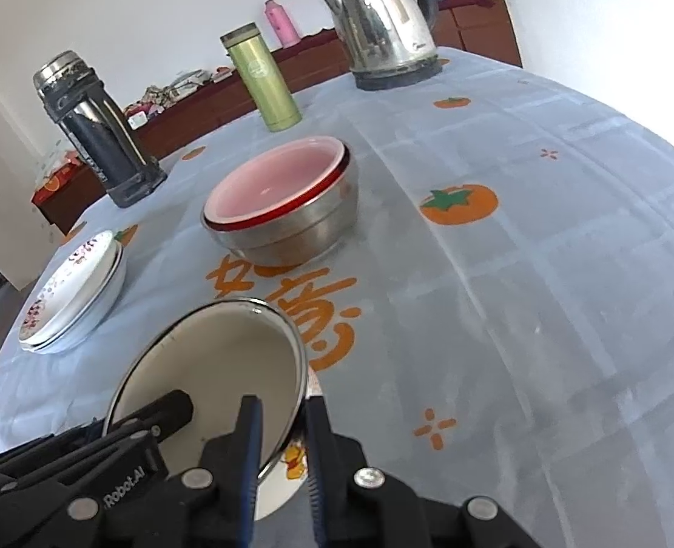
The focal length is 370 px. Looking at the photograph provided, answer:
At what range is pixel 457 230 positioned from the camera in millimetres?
259

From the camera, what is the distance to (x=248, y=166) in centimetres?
31.6

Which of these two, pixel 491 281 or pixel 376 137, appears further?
pixel 376 137

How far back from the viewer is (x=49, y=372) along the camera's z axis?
0.317 m

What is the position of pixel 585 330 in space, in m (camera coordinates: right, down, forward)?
(0.138, 0.026, 0.169)

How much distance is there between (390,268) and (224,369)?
134mm

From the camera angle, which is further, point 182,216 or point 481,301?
point 182,216

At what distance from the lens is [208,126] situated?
2140 millimetres

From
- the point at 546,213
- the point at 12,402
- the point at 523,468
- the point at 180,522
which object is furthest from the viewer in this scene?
the point at 12,402

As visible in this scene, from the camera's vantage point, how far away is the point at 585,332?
168 mm

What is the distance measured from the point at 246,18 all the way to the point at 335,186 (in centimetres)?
252.7

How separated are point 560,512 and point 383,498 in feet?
0.362

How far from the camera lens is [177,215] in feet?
1.551

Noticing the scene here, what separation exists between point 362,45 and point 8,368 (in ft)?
2.494

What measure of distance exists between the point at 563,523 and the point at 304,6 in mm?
2731

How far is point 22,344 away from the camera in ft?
0.977

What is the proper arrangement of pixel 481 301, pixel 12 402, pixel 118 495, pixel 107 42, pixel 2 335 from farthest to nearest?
pixel 2 335 → pixel 107 42 → pixel 12 402 → pixel 481 301 → pixel 118 495

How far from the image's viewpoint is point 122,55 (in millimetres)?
2019

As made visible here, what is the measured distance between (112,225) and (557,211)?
66.6cm

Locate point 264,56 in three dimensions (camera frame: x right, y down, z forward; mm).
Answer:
(-97, -341, 499)

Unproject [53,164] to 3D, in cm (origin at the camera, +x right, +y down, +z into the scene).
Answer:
(-206.2, -90.5, 210.2)

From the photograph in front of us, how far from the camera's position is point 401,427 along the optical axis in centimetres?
16.9

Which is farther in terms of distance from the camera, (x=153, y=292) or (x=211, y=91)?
(x=211, y=91)
